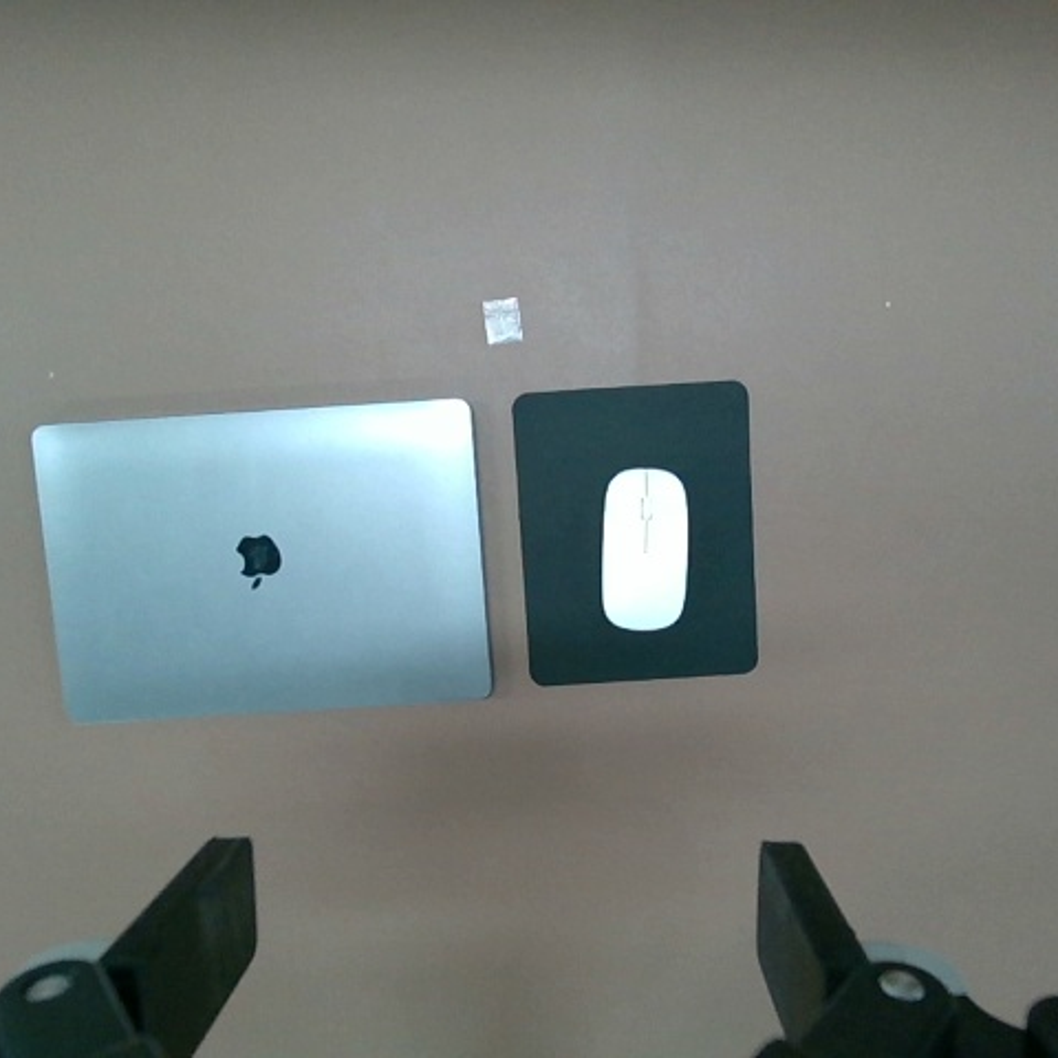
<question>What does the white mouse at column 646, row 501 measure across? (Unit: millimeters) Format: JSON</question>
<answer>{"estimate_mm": 59}</answer>
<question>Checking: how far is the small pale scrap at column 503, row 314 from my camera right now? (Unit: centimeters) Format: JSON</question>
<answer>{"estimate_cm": 58.5}</answer>
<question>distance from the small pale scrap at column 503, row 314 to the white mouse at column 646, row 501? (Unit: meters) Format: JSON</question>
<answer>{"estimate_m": 0.162}</answer>
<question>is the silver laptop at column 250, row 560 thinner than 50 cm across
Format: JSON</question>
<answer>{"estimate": true}</answer>
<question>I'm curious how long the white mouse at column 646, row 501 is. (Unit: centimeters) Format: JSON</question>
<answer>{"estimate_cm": 11.4}</answer>
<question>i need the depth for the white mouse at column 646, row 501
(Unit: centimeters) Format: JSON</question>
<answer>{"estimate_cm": 59.9}</answer>
